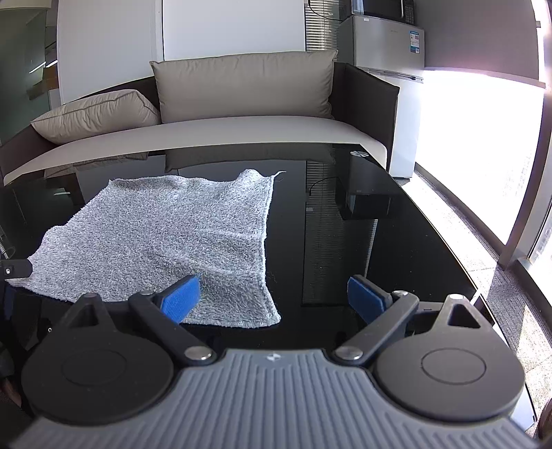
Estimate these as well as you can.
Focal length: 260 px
> The point at column 485, row 268 is how far from the point at column 172, row 70 in centimeters?
175.5 cm
> What is the distance between the point at column 320, row 105 and the point at column 425, row 95, measured point to point in centimeters?
74.3 cm
> What's the distance to the point at column 485, row 268 from the camera position in centimeters?
79.8 cm
> The point at column 320, row 105 vs the point at column 466, row 324: how much deeper into the scene is the first in centimeters?
112.1 cm
> Can you tell me whether the point at column 334, row 84 or the point at column 264, row 426 is closer to the camera?
The point at column 264, row 426
> how far away is the point at column 425, row 95 from the camera in this shot
Use centimeters.
126.2 cm
